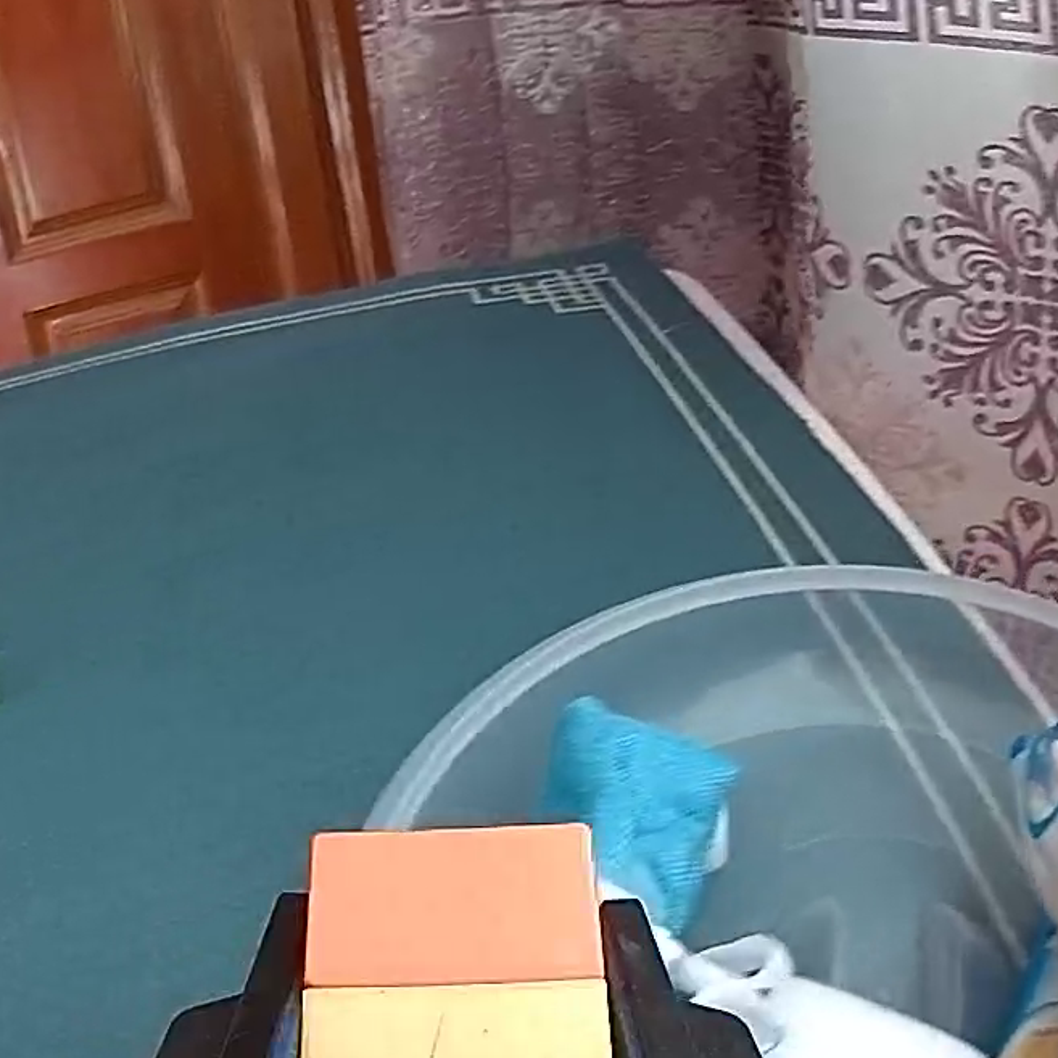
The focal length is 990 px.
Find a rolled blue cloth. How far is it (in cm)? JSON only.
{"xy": [638, 791], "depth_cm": 19.7}
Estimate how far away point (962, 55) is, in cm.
26.6
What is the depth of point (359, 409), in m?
0.449
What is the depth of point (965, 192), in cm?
29.7
